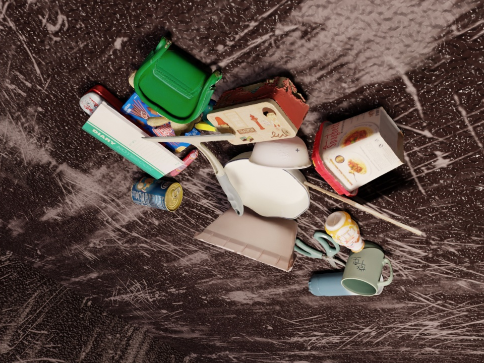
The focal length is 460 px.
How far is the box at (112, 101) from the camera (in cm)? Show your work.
Edge pixels: (93, 85), (151, 135)
Physical size across the view ≈ 17.0 cm
Size in pixels = sqrt((151 - 93)^2 + (135 - 85)^2) = 77 px
Depth = focal length * physical size / size in pixels = 460 * 17.0 / 77 = 101.6 cm
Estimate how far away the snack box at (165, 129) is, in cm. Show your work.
Edge pixels: (124, 103), (189, 145)
Physical size across the view ≈ 16.4 cm
Size in pixels = sqrt((189 - 124)^2 + (145 - 103)^2) = 77 px
Depth = focal length * physical size / size in pixels = 460 * 16.4 / 77 = 98.0 cm
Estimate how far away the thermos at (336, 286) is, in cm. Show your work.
Edge pixels: (308, 288), (382, 287)
Physical size across the view ≈ 19.9 cm
Size in pixels = sqrt((382 - 308)^2 + (288 - 287)^2) = 74 px
Depth = focal length * physical size / size in pixels = 460 * 19.9 / 74 = 123.7 cm
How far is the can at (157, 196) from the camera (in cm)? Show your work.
Edge pixels: (131, 189), (182, 197)
Physical size across the view ≈ 13.4 cm
Size in pixels = sqrt((182 - 131)^2 + (197 - 189)^2) = 52 px
Depth = focal length * physical size / size in pixels = 460 * 13.4 / 52 = 118.5 cm
